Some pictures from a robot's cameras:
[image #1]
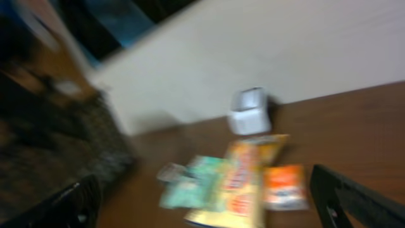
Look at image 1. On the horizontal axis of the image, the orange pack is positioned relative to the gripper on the right.
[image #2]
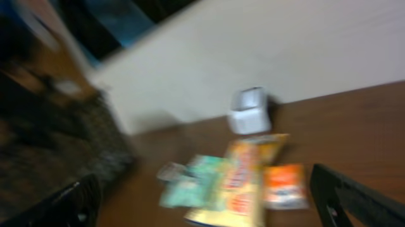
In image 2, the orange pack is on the right.
